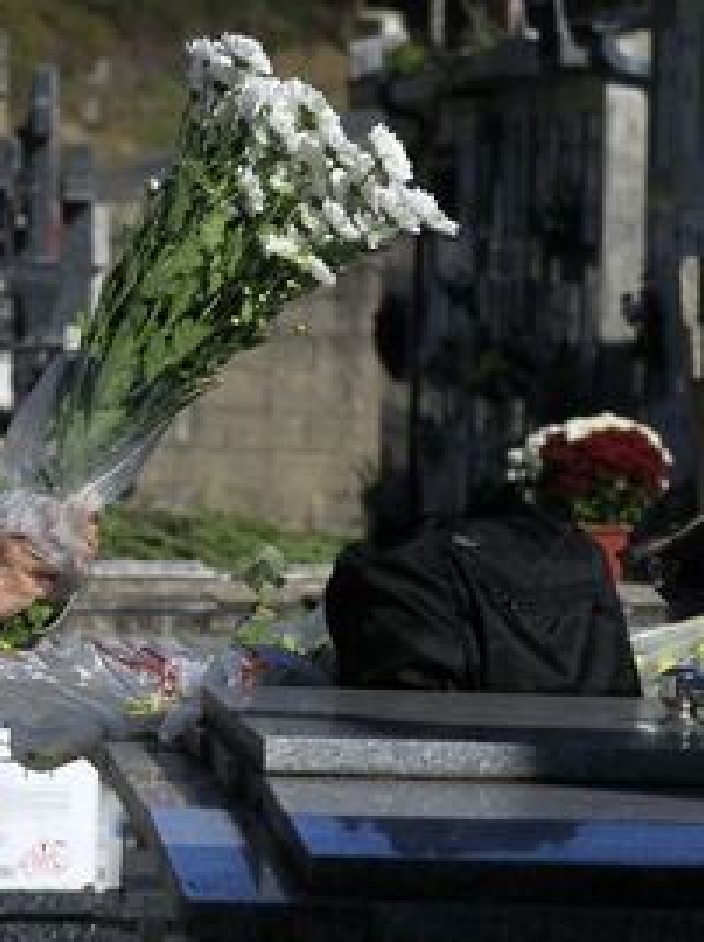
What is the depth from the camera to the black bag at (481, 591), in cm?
693.2
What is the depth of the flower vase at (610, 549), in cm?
1368.2
